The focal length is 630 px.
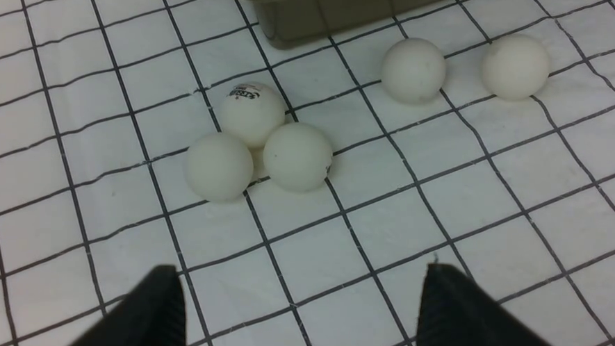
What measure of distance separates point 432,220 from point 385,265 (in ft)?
0.130

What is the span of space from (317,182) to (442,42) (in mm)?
145

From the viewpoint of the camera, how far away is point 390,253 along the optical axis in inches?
13.89

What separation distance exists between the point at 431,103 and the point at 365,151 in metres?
0.057

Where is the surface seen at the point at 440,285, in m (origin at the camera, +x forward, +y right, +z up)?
(0.106, 0.022, -0.019)

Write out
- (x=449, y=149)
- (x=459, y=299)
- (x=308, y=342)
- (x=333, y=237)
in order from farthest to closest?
1. (x=449, y=149)
2. (x=333, y=237)
3. (x=308, y=342)
4. (x=459, y=299)

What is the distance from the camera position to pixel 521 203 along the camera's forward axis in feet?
1.210

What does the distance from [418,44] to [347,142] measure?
2.89 inches

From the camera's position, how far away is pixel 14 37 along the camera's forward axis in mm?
429

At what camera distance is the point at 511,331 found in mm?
91

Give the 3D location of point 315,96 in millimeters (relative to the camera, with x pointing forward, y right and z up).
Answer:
(405, 5, 49)

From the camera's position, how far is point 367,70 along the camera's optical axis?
41.5cm

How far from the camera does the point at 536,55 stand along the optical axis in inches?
14.99

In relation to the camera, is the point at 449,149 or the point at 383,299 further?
the point at 449,149

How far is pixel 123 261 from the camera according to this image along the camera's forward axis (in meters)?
0.349

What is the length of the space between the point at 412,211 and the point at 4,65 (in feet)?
0.938

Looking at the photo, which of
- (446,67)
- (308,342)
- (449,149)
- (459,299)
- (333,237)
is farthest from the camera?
(446,67)

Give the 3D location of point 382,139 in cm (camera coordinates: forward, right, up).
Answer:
(38.9, 4.6, 2.1)

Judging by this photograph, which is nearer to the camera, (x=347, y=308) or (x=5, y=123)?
(x=347, y=308)

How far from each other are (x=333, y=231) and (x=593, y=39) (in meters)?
0.226

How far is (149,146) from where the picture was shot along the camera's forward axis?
386 millimetres

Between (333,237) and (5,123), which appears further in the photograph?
(5,123)

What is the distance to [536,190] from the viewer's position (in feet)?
1.223
